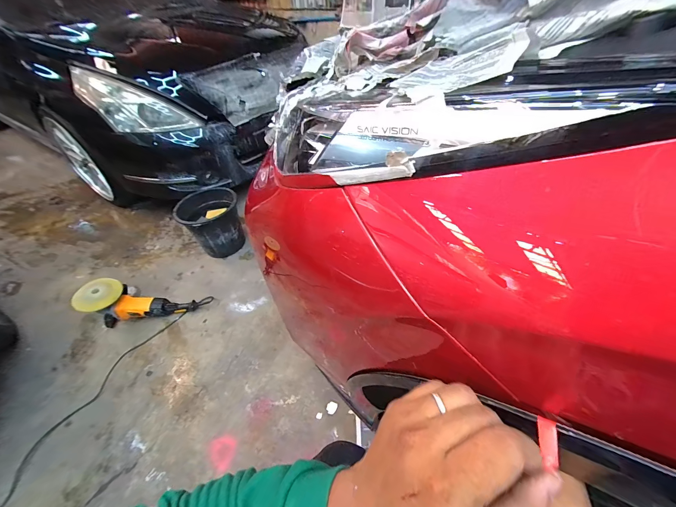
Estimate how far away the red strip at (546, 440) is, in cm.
18.9
